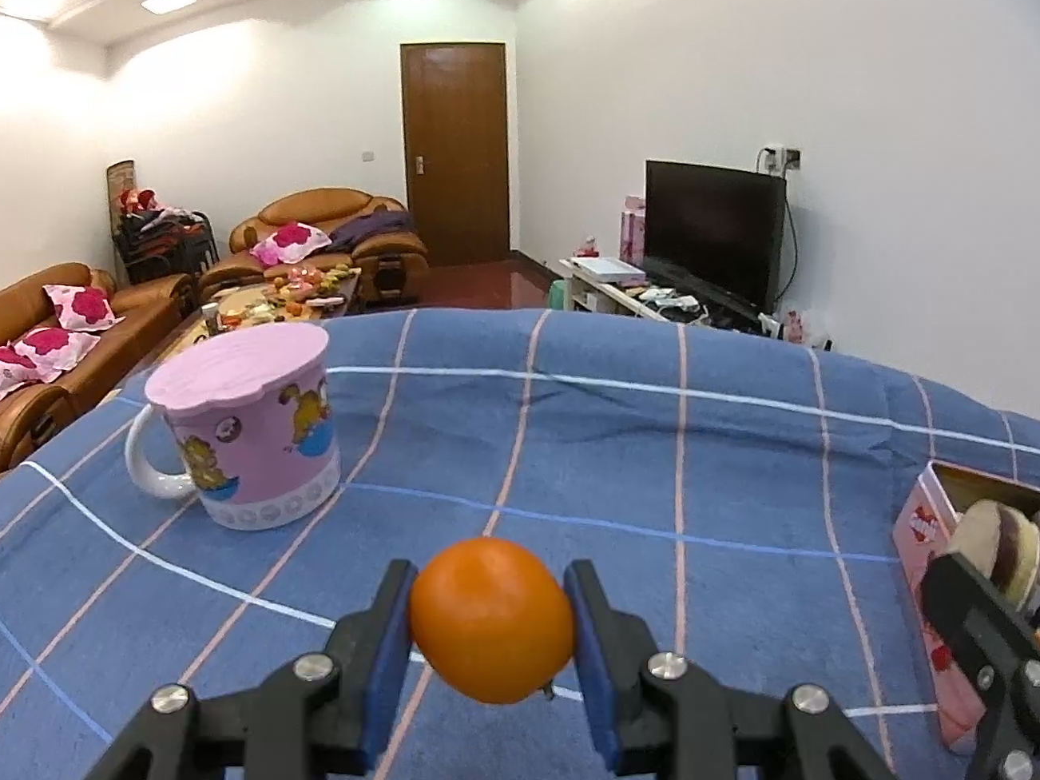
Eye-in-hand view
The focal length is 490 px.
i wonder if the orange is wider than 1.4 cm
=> yep
